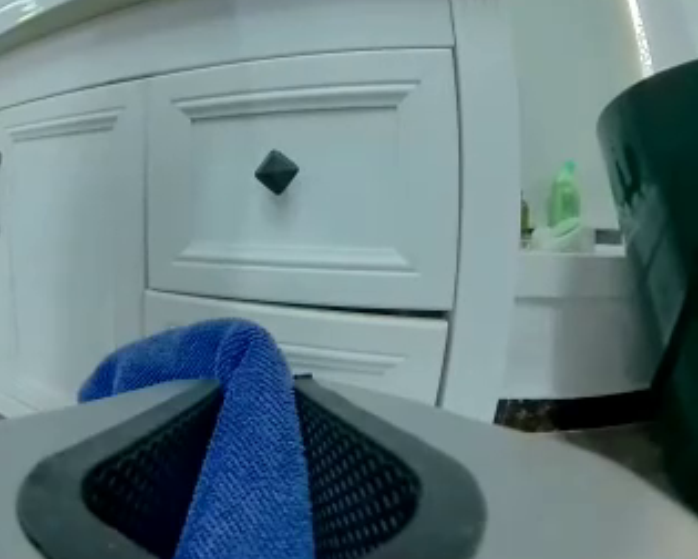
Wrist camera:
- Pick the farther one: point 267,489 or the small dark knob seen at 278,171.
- The small dark knob seen at 278,171
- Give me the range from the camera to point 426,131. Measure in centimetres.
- 26.1 centimetres
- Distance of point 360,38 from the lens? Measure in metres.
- 0.243 metres
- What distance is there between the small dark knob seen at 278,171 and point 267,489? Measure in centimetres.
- 22.7 centimetres
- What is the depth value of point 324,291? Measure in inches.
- 11.4 inches
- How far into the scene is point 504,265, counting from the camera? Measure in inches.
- 11.0 inches
